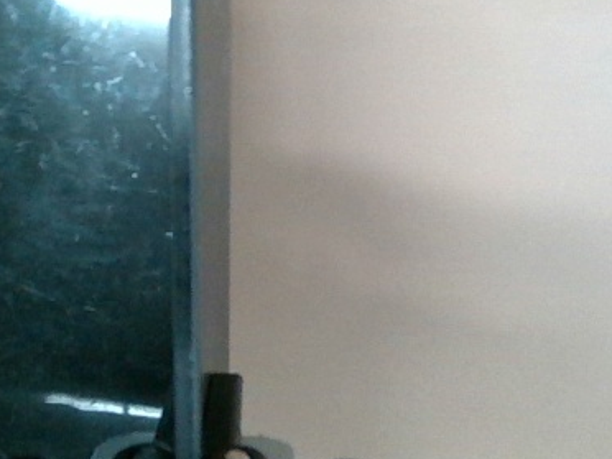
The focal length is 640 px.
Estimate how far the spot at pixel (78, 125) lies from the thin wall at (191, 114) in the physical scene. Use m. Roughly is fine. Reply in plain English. Just about 0.10 metres.
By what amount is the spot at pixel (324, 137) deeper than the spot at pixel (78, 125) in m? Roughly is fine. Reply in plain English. About 0.14 metres further away.
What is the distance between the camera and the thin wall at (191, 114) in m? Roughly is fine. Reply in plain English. Roughly 0.10 metres.
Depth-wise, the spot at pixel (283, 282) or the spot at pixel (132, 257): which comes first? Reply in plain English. It's the spot at pixel (132, 257).
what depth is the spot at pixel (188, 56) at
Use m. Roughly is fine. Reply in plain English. It's about 0.10 metres away.
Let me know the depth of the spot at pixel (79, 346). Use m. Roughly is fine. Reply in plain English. Somewhere near 0.20 metres.
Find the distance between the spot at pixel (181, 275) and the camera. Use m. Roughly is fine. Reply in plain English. About 0.11 metres.
